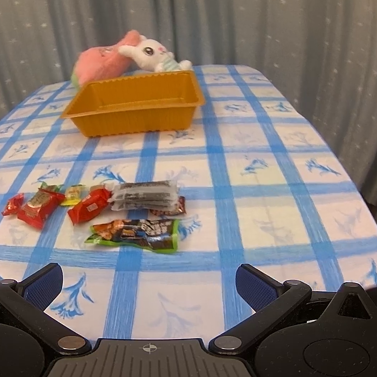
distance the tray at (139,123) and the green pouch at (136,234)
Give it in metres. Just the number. 0.253
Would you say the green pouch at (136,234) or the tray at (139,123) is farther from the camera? tray
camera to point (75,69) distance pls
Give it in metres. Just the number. 0.654
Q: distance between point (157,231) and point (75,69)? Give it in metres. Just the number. 0.594
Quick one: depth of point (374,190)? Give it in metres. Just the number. 1.266
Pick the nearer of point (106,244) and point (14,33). point (106,244)
